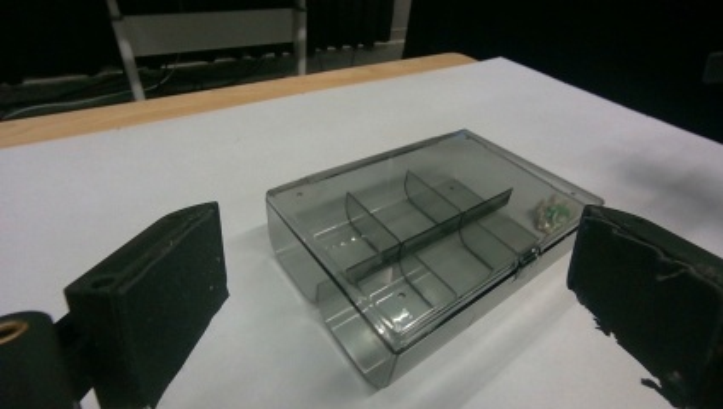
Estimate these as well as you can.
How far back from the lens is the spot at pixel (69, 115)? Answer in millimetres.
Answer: 393 mm
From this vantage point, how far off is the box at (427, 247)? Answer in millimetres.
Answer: 259 mm
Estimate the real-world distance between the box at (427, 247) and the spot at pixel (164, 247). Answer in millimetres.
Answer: 209 mm
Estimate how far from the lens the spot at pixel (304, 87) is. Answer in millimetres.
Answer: 509 mm
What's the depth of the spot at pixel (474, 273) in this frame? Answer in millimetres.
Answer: 247 mm
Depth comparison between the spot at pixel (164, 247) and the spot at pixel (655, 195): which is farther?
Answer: The spot at pixel (655, 195)
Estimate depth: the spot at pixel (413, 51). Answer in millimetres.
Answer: 1541 mm
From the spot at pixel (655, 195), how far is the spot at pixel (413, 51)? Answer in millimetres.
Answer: 1342 mm
